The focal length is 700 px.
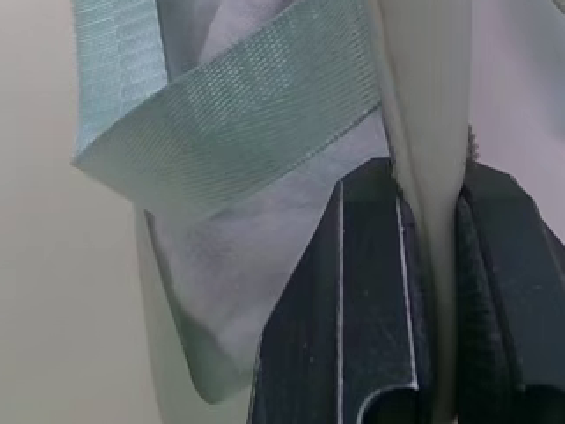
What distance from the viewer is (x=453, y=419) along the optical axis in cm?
7.4

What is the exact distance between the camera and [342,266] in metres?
0.067

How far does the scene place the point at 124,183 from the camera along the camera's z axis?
0.463ft

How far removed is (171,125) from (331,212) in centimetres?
5.4

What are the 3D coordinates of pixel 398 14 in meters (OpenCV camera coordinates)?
(0.013, -0.023, 0.079)

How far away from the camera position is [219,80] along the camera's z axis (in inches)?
4.32

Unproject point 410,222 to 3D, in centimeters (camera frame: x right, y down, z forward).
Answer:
(1.3, 0.1, 7.3)

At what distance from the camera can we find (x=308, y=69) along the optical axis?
0.098 m

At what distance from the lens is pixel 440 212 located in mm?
75

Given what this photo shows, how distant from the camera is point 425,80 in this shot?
0.077 meters

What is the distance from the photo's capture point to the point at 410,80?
0.255 feet

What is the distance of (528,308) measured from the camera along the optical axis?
0.205 feet

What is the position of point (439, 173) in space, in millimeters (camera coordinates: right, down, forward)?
(17, -4, 75)
